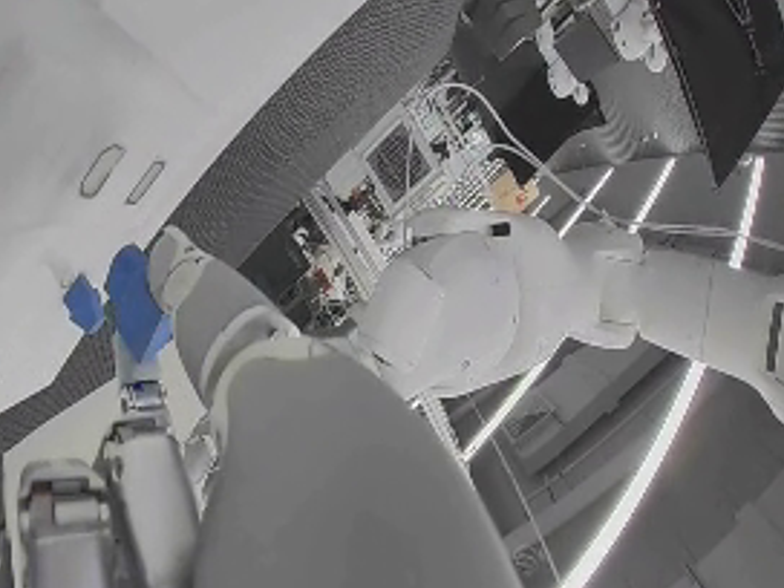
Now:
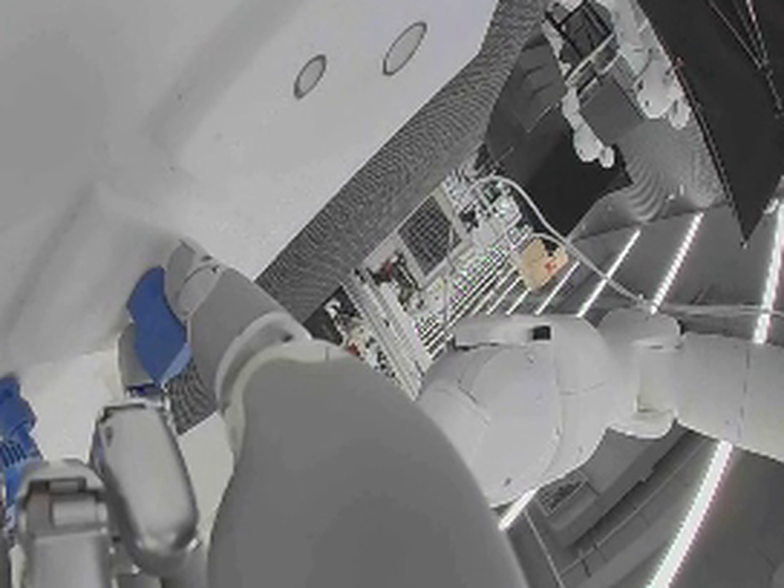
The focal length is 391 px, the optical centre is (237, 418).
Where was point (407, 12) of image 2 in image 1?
out of view
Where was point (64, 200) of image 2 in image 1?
out of view
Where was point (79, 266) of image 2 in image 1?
[12, 125]
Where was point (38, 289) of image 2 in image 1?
out of view
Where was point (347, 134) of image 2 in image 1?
[287, 9]
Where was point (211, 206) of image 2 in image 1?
[146, 71]
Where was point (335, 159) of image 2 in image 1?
[278, 38]
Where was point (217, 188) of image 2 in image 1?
[150, 51]
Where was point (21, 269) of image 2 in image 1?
out of view
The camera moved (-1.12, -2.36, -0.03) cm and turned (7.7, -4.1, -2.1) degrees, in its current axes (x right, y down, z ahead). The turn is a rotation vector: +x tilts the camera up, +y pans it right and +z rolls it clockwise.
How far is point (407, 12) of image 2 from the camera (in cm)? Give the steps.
Match in image 1: out of view, so can't triangulate
Depth by eye ≈ 9.7 cm
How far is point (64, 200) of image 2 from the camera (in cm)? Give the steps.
Match in image 1: out of view, so can't triangulate
Depth by eye ≈ 8.4 cm
